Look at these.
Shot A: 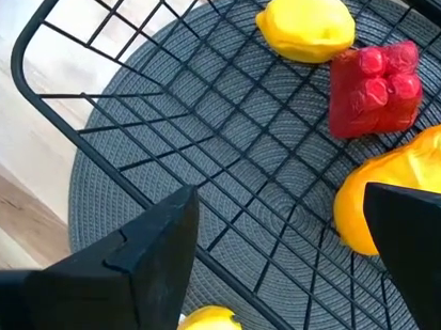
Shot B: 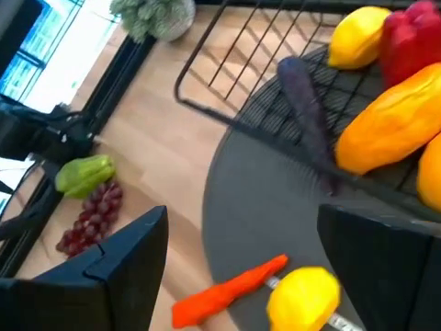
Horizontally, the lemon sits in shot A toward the right.
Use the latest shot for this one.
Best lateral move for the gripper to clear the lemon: left.
